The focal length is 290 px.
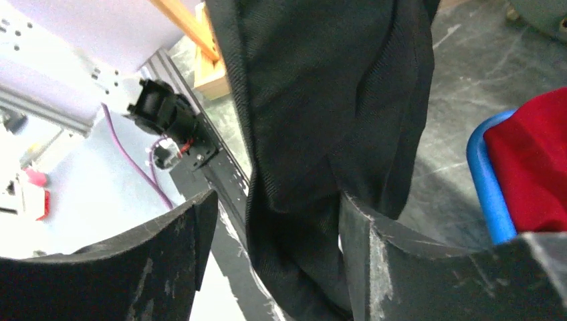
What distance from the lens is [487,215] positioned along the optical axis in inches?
10.36

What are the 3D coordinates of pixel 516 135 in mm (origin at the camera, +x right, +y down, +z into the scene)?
(196, -20, 247)

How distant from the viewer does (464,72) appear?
0.432m

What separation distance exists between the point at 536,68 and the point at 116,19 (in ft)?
2.651

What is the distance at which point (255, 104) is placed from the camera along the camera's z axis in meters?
0.098

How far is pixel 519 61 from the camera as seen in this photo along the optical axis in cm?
40.8

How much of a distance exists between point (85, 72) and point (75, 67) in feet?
0.045

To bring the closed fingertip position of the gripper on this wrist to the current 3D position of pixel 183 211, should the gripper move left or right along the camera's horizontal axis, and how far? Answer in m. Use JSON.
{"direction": "left", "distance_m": 0.033}

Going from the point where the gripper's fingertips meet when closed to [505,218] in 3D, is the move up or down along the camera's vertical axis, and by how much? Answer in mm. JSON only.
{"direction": "down", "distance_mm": 34}

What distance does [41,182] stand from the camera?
75.6 centimetres

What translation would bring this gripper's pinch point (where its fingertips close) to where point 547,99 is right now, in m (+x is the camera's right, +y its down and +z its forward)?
(0.227, -0.069, 0.095)

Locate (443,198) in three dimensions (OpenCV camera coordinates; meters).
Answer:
(0.209, 0.054, 0.389)

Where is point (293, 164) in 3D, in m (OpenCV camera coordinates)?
(0.002, 0.002, 0.117)

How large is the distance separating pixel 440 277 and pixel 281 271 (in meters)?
0.112

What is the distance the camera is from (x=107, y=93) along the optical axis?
443 millimetres

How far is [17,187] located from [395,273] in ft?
3.576

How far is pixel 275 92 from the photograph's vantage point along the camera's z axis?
0.100m

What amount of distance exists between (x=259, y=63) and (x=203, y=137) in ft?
1.702

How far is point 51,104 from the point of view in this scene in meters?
0.703

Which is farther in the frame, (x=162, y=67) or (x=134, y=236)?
(x=162, y=67)

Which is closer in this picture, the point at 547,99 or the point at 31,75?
the point at 547,99

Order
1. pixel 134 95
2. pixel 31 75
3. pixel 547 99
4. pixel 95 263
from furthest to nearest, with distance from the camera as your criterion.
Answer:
1. pixel 31 75
2. pixel 134 95
3. pixel 547 99
4. pixel 95 263

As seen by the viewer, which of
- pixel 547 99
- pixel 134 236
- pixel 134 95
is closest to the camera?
pixel 134 236

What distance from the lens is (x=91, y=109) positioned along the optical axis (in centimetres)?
76.9

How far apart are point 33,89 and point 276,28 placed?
2.702 ft

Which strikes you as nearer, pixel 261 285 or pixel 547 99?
pixel 547 99

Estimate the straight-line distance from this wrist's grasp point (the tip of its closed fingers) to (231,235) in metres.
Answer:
0.373
